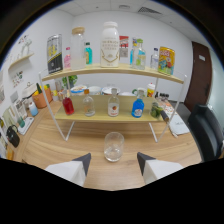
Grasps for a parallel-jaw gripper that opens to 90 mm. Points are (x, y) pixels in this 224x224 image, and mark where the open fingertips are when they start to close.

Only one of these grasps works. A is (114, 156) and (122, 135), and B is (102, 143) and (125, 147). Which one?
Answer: B

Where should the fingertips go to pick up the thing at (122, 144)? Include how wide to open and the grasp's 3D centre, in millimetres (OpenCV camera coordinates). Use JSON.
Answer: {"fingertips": [[101, 143], [126, 145]], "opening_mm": 84, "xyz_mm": [7, 108, 280]}

